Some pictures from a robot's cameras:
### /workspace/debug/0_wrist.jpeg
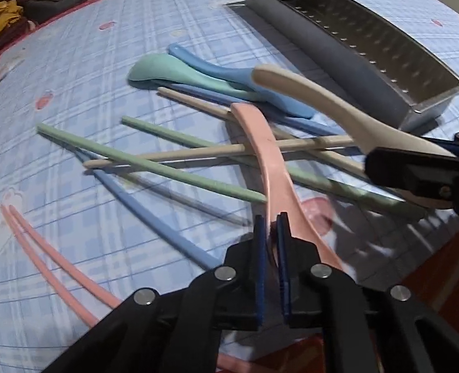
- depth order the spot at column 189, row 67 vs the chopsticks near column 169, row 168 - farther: the spot at column 189, row 67
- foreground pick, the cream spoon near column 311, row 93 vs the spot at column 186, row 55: the cream spoon near column 311, row 93
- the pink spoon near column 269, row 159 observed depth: 138 mm
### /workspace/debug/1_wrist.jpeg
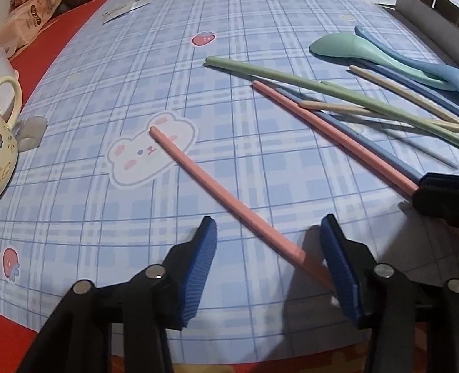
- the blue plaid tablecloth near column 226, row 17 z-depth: 255 mm
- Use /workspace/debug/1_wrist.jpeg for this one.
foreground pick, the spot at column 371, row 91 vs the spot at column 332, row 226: the spot at column 332, row 226
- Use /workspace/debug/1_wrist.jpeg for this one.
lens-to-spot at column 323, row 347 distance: 97 mm
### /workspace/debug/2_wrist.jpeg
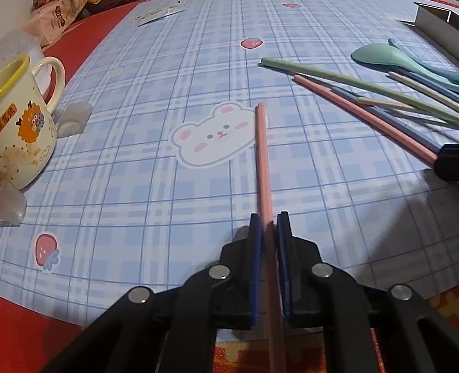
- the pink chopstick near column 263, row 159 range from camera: 155 mm
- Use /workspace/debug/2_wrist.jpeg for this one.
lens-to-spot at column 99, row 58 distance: 292 mm
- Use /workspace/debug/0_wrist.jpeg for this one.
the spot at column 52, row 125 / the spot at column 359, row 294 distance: 264 mm
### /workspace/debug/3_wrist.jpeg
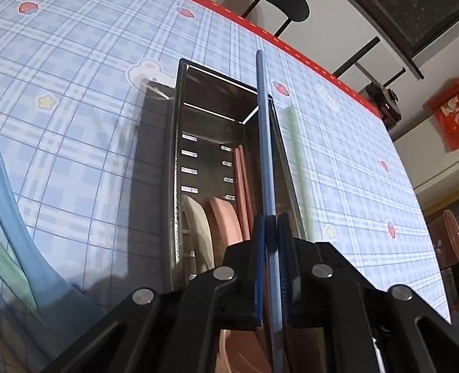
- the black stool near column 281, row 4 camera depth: 798 mm
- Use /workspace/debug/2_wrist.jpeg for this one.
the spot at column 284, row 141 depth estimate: 164 mm
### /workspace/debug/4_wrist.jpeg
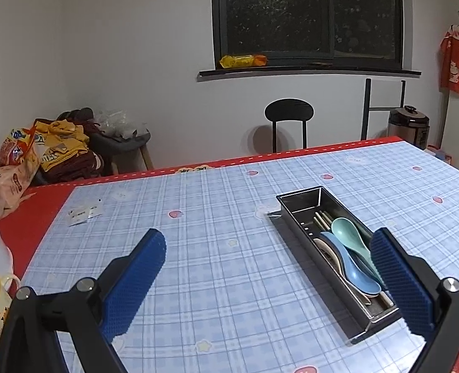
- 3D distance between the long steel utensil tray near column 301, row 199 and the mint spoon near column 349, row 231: 122 mm
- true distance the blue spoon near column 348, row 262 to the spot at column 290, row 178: 301 mm
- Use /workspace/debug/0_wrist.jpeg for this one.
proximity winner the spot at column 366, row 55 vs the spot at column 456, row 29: the spot at column 366, row 55
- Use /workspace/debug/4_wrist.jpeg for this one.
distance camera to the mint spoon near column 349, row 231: 365 mm
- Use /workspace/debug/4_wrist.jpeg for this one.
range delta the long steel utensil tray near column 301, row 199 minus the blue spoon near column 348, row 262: 146 mm
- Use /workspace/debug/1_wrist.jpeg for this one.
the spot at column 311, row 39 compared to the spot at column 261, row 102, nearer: the spot at column 261, row 102
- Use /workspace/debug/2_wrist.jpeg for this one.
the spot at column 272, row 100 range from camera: 188 mm
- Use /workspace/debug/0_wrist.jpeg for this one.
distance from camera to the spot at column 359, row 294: 65 mm
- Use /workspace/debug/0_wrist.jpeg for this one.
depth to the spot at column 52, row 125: 198 mm
